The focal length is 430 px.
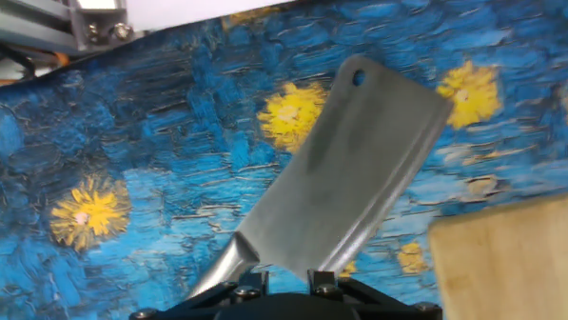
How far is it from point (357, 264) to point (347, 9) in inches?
7.32

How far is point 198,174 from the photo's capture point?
1.057ft

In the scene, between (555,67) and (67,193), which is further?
(67,193)

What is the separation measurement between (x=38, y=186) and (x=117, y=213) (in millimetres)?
63

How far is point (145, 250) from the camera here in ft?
1.078

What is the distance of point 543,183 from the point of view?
1.007 feet

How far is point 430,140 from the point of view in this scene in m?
0.309

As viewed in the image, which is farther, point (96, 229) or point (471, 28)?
point (96, 229)

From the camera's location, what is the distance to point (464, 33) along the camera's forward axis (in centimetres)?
30.3

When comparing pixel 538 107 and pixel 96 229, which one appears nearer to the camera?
pixel 538 107

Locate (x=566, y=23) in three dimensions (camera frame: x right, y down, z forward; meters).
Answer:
(0.199, -0.096, 0.298)

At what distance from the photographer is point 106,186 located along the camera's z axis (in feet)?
1.072

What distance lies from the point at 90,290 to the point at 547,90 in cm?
36.7

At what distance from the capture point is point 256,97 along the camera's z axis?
31.5 cm

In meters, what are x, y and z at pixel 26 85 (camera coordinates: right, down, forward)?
(-0.190, -0.055, 0.323)

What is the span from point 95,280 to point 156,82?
15.7cm

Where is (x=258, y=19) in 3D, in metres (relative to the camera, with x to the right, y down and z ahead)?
(-0.018, -0.101, 0.310)

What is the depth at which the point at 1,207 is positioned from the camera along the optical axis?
332mm

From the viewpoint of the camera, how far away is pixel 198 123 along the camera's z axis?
12.58 inches

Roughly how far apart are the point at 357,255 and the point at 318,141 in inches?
3.54

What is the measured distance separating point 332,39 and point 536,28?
0.143m
